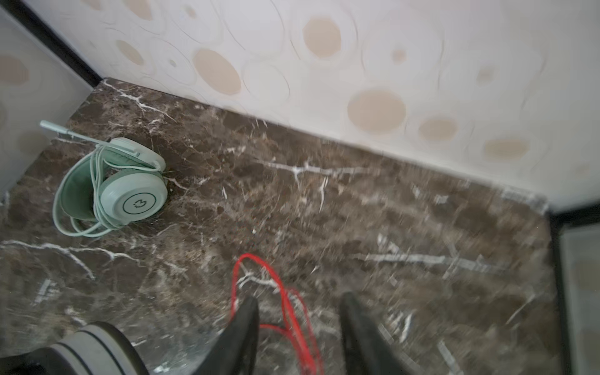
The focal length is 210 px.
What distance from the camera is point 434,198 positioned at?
0.428m

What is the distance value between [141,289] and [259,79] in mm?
435

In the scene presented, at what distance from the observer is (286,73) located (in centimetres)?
38.5

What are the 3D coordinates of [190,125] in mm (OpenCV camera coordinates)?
(-268, -135, 516)

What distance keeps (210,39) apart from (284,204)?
0.317 metres

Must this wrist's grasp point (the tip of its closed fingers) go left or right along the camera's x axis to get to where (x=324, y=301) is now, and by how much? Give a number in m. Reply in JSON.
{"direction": "right", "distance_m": 0.045}

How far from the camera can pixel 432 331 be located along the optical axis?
1.140 ft

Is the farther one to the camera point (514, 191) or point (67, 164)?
point (67, 164)

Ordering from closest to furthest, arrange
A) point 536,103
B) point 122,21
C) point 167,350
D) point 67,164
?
point 536,103 → point 167,350 → point 122,21 → point 67,164

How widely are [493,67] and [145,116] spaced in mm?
690

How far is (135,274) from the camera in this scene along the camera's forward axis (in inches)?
15.66

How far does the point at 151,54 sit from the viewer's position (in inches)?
18.30

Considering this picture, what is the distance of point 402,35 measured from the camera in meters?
0.268

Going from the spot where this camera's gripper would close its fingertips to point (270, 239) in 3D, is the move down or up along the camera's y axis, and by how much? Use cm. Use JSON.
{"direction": "down", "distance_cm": 4.9}

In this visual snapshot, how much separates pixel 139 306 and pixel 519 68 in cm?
65.9

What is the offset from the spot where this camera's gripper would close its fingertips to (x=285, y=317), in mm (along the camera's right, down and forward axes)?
(-23, 164, 269)

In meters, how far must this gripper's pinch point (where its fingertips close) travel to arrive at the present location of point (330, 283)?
0.313

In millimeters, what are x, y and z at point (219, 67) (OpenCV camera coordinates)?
(-163, -224, 429)

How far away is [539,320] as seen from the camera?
0.347 metres

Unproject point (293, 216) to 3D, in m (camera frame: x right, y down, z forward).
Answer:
(-0.013, 0.060, 0.427)

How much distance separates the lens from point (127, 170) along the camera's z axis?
372 millimetres

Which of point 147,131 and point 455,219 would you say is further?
point 147,131

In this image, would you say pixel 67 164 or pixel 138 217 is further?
pixel 67 164

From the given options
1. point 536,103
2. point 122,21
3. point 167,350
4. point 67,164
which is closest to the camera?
point 536,103

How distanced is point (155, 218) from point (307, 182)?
323 mm

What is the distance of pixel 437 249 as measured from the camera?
39.2 centimetres

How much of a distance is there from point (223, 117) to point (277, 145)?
0.158m
